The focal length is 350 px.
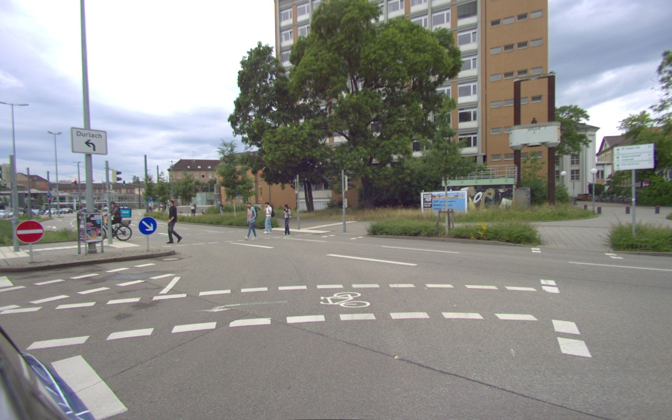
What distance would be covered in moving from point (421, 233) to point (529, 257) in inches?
223

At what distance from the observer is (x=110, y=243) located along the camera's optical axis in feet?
49.3

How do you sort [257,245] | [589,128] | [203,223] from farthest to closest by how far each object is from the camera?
[589,128] > [203,223] > [257,245]

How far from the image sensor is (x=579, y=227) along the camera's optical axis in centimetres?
1820

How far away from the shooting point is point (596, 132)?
77134 millimetres

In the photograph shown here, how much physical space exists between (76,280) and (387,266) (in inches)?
286

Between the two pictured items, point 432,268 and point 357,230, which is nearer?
point 432,268

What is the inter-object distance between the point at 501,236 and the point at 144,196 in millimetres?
63992

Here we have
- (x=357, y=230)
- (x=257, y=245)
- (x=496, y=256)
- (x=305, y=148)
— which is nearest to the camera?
(x=496, y=256)

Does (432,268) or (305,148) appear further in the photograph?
(305,148)

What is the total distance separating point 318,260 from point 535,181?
3001cm

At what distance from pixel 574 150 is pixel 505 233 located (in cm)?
6771

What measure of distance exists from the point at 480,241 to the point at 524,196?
11721mm

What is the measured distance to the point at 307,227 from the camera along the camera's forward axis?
25.5m

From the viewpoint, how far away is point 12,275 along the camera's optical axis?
856 cm

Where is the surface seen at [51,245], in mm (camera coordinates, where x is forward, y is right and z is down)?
(15549, -12409, 1573)

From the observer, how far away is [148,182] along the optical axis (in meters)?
56.3

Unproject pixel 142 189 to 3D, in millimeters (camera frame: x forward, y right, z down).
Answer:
(56642, -30470, -3081)

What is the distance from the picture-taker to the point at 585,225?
63.0ft

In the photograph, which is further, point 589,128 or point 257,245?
point 589,128

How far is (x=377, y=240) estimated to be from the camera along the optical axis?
16.4 metres

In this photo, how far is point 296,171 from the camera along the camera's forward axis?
3040 centimetres

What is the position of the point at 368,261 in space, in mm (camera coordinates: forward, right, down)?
(9934, 1067, 1472)
